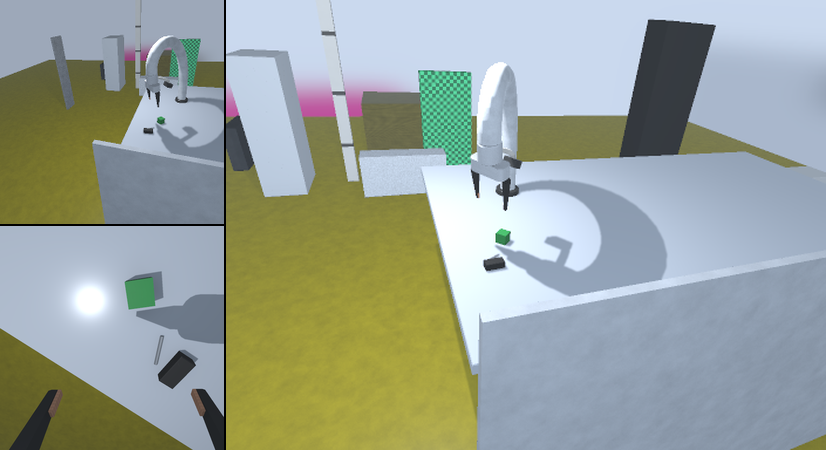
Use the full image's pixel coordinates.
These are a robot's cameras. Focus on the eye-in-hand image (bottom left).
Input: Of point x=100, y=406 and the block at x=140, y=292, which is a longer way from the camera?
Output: Point x=100, y=406.
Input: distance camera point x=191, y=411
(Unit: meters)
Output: I'd estimate 0.283 m.
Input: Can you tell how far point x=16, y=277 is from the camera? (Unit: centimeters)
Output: Looks like 24.0 cm.
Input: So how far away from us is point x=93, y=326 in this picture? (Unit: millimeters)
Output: The depth is 250 mm.
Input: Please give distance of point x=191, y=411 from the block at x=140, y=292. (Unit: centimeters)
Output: ~23.7 cm
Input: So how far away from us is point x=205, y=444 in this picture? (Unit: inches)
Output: 12.1 in or so.
